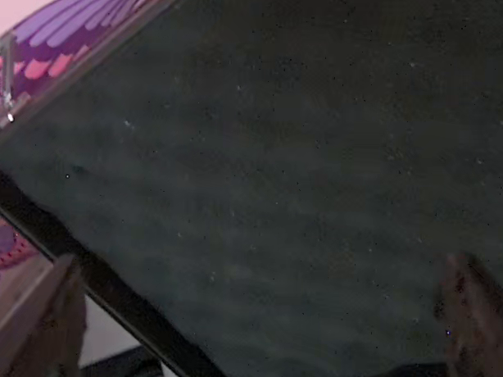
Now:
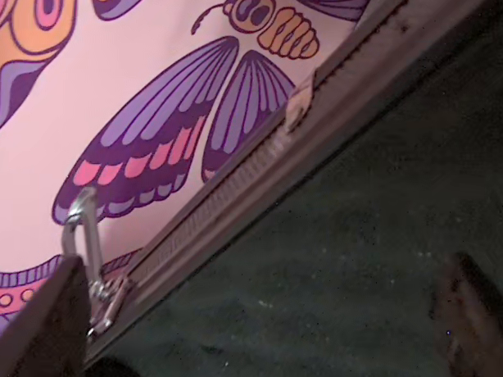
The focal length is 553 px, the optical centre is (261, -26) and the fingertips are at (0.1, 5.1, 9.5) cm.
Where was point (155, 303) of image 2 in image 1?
[39, 111]
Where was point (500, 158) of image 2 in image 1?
[293, 24]
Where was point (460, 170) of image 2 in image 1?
[268, 26]
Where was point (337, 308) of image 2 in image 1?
[179, 136]
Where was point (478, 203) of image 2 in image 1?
[277, 53]
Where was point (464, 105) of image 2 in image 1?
out of view
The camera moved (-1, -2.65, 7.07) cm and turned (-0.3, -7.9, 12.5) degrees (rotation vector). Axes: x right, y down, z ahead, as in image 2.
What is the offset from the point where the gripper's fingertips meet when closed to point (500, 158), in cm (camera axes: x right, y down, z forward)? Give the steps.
Match in image 1: (293, 24)
Lens distortion: small
With the camera's turn undone = (293, 24) rotated by (0.3, 7.9, -12.5) degrees = (380, 5)
Disparity in y = 5 - 158 = -153 px
Pixels from centre = 5 - (-26) = 31 px
Depth = (focal length * move down - pixels from centre * move ahead) / disparity = (553 * (-2.65) - 31 * 7.07) / (-153) = (-1465.45 - 219.17) / (-153) = -1684.62 / (-153) = 11.0 cm
Right of the camera: about 4.8 cm
Down from the camera: about 3.4 cm
From the fingertips = (right, down, depth) - fingertips = (4.8, 3.4, 11.0) - (0.1, 5.1, 9.5) = (4.7, -1.7, 1.5) cm
Between the fingers? no
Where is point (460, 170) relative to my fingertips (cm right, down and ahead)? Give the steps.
Match in image 1: (268, 26)
Lens distortion: small
With the camera's turn undone = (268, 26) rotated by (0.3, 7.9, -12.5) degrees = (355, 13)
Disparity in y = 13 - 170 = -157 px
Pixels from centre = 13 - (-26) = 39 px
Depth = (focal length * move down - pixels from centre * move ahead) / disparity = (553 * (-2.65) - 39 * 7.07) / (-157) = (-1465.45 - 275.73) / (-157) = -1741.18 / (-157) = 11.1 cm
Right of the camera: about 4.0 cm
Down from the camera: about 3.7 cm
From the fingertips = (right, down, depth) - fingertips = (4.0, 3.7, 11.1) - (0.1, 5.1, 9.5) = (3.9, -1.4, 1.6) cm
Between the fingers? no
